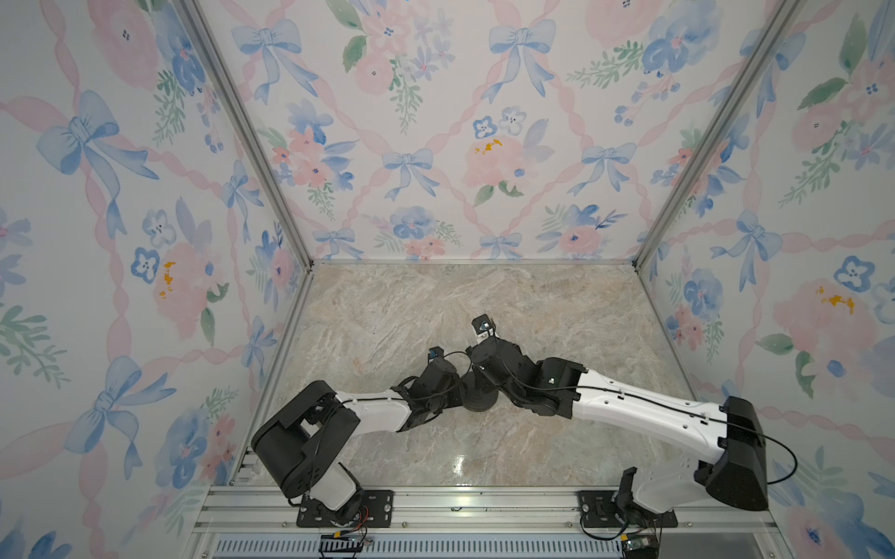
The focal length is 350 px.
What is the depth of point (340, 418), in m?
0.499
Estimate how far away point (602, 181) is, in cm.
102.7
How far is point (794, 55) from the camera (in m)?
0.703
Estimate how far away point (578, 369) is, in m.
0.526
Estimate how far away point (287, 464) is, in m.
0.438
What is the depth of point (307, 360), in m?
0.988
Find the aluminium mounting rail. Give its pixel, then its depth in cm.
(514, 524), 75.0 cm
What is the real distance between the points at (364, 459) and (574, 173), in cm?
94.8
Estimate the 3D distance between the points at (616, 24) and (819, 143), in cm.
45.7
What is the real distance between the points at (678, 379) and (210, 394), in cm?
118.2
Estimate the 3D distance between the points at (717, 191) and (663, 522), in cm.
80.9
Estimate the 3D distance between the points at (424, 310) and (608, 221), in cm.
66.6
